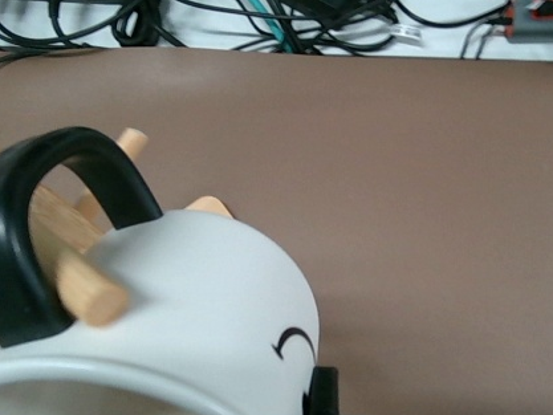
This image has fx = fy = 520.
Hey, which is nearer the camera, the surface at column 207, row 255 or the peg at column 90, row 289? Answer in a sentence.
Measured from the camera, the closer of the surface at column 207, row 255 and the peg at column 90, row 289 is the peg at column 90, row 289.

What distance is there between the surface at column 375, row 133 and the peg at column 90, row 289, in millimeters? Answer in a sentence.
The real-world distance between the surface at column 375, row 133 and the peg at column 90, row 289 is approximately 405 mm.

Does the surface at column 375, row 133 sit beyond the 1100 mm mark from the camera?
no

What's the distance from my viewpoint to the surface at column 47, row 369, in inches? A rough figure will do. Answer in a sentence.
Relative to the camera, the surface at column 47, row 369 sits at a depth of 4 in.

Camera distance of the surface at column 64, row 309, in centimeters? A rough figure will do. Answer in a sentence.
The z-distance from the camera to the surface at column 64, row 309 is 11 cm.

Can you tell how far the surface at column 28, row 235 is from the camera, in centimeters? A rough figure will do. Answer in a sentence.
The range from the camera to the surface at column 28, row 235 is 11 cm.

